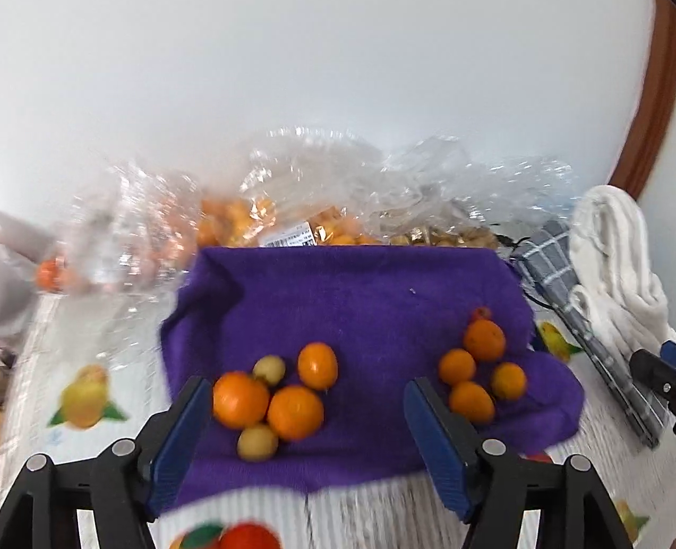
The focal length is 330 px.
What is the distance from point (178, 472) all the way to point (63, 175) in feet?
1.50

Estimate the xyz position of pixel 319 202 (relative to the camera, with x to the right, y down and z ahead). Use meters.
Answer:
(-0.019, -0.077, 0.346)

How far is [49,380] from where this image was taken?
0.21 metres

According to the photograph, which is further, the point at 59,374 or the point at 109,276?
the point at 109,276

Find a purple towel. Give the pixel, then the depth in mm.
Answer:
(357,294), 330 mm

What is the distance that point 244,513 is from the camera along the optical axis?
177 mm

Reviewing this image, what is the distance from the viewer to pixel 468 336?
0.936 feet

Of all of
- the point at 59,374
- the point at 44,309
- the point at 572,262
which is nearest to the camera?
the point at 59,374

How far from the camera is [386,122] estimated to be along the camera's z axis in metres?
0.37

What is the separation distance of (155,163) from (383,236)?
290mm

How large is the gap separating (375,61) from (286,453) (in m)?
0.40

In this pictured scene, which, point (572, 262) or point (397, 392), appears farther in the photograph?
point (572, 262)

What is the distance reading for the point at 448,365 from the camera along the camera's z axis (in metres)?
0.26

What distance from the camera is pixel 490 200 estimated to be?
331mm

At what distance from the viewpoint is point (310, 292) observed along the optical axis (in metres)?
0.32

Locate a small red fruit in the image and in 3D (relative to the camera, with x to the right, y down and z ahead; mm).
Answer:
[481,312], at (148, 37, 312)

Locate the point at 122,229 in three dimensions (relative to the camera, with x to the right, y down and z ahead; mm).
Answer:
(-214, -50, 276)

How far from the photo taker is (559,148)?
16.58 inches

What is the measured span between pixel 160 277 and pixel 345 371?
19.5cm
